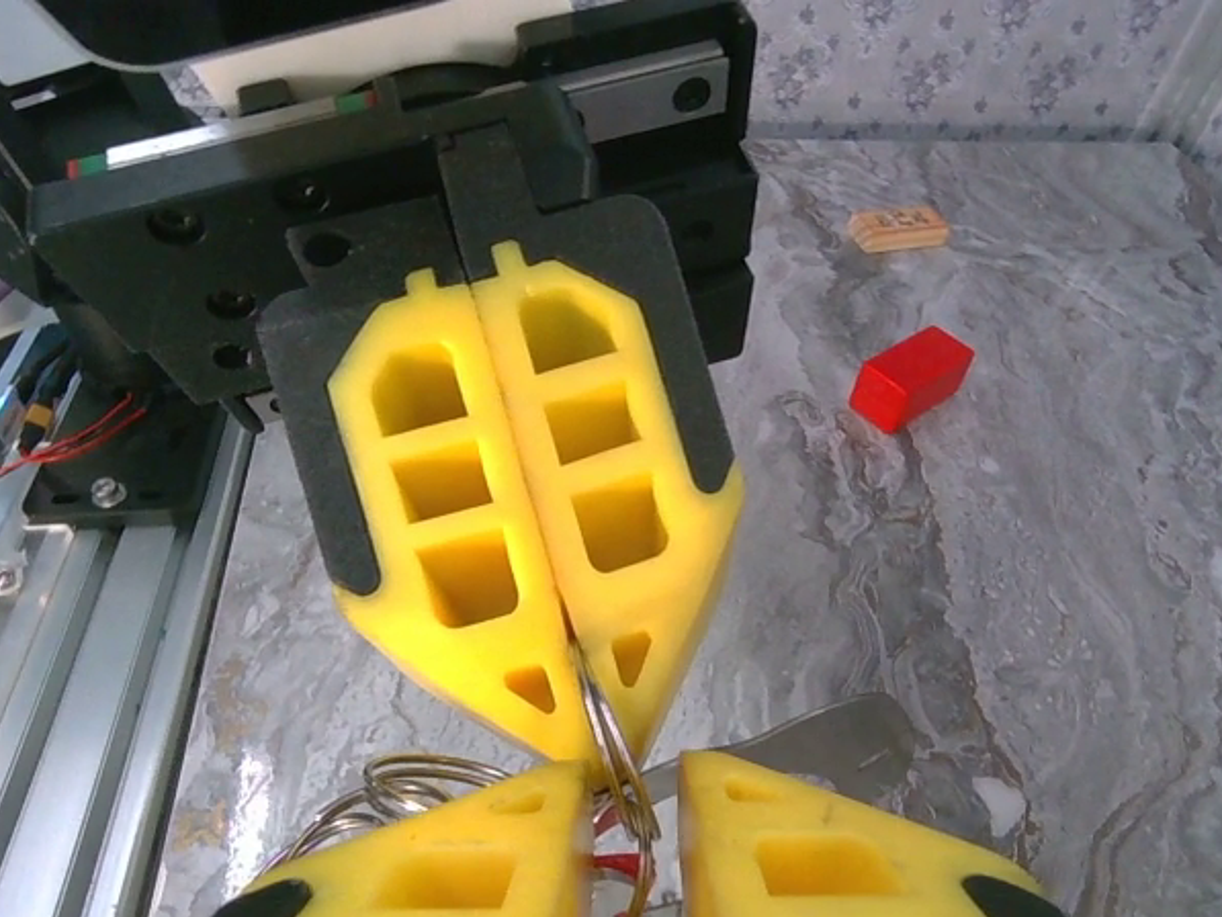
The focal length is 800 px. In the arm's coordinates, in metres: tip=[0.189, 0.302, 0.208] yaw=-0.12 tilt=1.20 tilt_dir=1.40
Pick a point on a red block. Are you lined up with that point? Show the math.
Red block: pixel (915, 373)
Going straight down, the gripper lands at: (638, 794)
Error right in the picture ≈ 0.163 m
Error up in the picture ≈ 0.283 m
Picture right, in the arm's axes = (cos(yaw), sin(yaw)) = (cos(-0.12), sin(-0.12)) = (0.993, -0.120)
Picture up, in the arm's axes = (-sin(yaw), cos(yaw)) = (0.120, 0.993)
Move = error right × picture right + error up × picture up = 0.163 × (0.993, -0.120) + 0.283 × (0.120, 0.993) = (0.196, 0.261) m
New position = tip + move = (0.189, 0.302) + (0.196, 0.261) = (0.385, 0.563) m
Distance to move = √(0.196² + 0.261²) = 0.326 m
Lined up (within 0.02 m)? 0.326 ≥ 0.02, so no
